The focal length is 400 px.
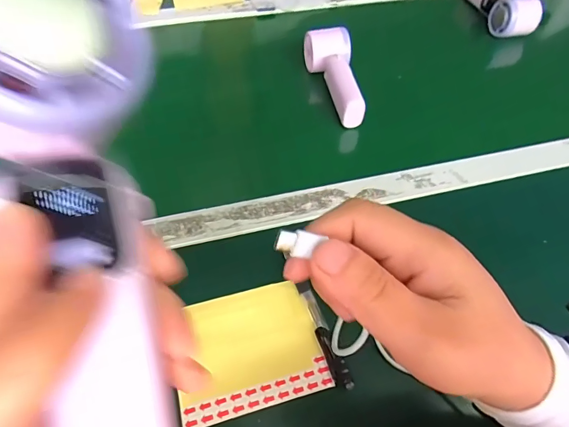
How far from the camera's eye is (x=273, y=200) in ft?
1.428

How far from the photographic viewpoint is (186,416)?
0.300 meters

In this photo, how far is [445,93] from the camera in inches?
25.51

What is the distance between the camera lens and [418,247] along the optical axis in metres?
0.156

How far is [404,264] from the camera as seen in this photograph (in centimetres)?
15.8

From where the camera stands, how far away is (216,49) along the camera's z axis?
97.3 cm

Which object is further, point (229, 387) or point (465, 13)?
point (465, 13)

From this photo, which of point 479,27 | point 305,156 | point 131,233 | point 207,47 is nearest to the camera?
point 131,233

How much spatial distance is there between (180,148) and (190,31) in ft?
0.899

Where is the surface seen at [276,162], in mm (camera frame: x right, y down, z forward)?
(-18, -114, 890)

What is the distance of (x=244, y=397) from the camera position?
31.0cm

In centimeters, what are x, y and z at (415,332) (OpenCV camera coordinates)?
(4.8, 4.3, 14.6)

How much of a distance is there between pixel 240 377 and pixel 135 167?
2.020 ft

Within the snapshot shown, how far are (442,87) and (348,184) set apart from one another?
32.1cm

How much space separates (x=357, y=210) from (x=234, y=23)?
3.093ft

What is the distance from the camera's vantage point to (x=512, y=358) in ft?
0.514

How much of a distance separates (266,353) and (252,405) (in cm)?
4.0

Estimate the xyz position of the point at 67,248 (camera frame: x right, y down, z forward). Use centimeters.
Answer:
(-5.9, 1.0, 10.8)

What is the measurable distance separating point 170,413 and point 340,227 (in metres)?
0.091

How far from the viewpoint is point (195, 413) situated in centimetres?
30.1

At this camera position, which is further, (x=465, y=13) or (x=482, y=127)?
(x=465, y=13)

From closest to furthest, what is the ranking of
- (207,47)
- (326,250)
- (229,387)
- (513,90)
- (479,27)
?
(326,250) < (229,387) < (513,90) < (479,27) < (207,47)

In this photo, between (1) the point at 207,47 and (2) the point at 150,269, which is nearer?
(2) the point at 150,269
